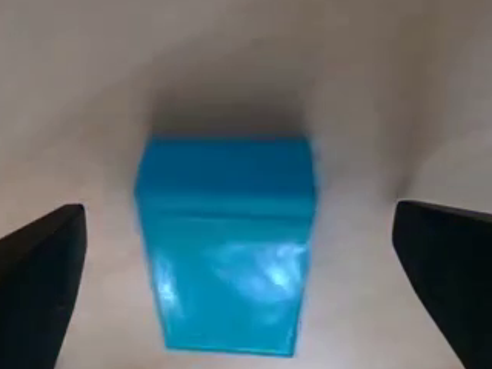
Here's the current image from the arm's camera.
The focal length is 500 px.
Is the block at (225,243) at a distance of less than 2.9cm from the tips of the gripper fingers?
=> yes
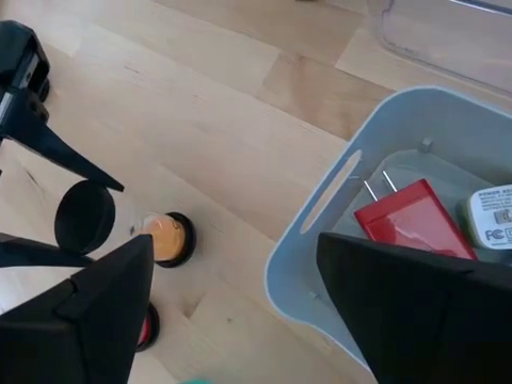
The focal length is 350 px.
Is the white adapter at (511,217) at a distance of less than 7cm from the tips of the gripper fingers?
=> no
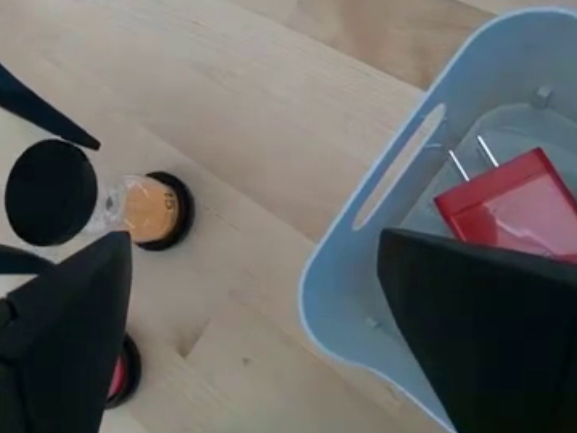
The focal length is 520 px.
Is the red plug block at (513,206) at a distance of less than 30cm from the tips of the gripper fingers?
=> yes
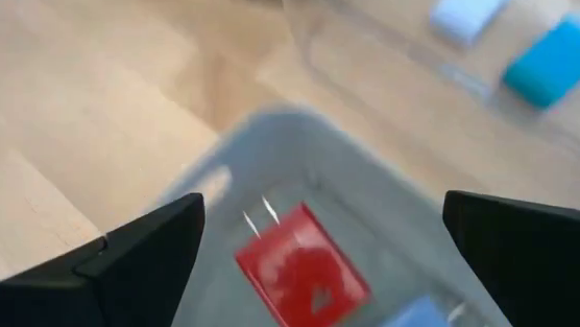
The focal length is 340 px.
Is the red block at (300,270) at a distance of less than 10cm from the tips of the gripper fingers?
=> yes
